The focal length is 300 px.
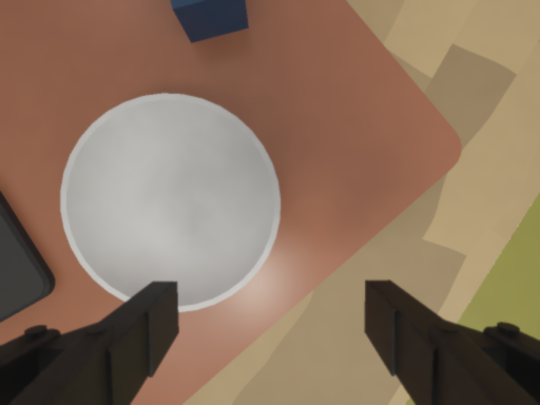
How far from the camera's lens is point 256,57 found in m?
0.171

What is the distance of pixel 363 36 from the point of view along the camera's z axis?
0.560ft

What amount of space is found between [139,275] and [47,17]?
0.508 ft

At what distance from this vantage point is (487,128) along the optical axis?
0.176 metres

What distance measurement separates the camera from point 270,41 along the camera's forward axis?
0.170 metres

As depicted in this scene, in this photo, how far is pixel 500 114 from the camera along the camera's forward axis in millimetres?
175

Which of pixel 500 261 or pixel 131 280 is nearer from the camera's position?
pixel 131 280

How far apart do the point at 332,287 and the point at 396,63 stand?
0.137 m

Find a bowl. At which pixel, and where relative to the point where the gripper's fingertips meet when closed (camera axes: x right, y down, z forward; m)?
(171, 199), offset (-0.058, -0.043, 0.053)

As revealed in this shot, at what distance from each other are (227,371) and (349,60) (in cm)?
20.1

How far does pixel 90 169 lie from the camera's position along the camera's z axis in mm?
156

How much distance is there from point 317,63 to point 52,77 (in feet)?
0.501

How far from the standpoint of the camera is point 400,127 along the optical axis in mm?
175

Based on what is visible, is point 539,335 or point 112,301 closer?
point 112,301

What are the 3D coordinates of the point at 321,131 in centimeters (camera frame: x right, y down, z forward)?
(3.0, -4.2, 17.4)

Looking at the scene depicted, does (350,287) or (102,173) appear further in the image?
(350,287)

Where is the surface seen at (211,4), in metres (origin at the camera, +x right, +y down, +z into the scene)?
(-0.028, -0.093, 0.140)

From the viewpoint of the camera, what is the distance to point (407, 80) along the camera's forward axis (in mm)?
173
